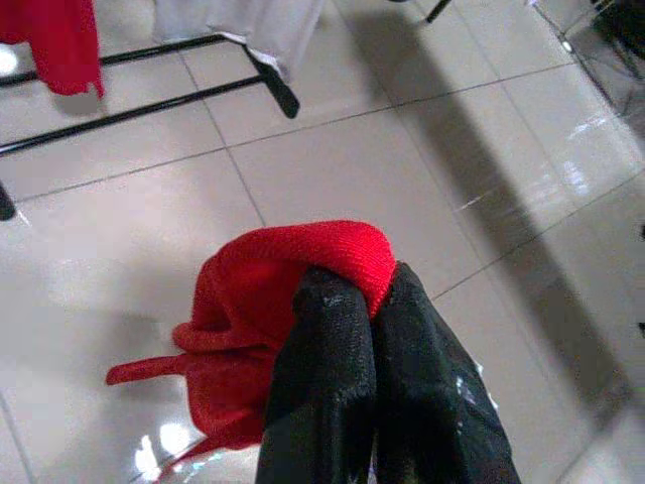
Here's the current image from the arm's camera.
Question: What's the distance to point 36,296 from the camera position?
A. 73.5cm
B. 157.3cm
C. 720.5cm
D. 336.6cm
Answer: A

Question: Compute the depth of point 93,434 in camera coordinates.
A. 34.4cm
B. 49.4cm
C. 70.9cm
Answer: C

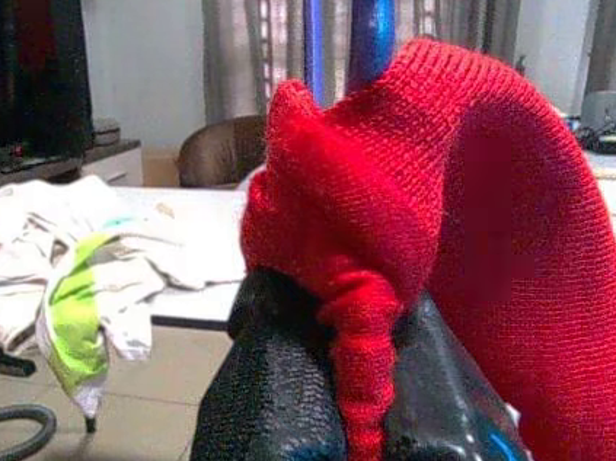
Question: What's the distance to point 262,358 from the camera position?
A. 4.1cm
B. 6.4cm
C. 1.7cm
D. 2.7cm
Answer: B

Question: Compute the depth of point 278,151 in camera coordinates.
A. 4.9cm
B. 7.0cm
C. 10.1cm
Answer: B

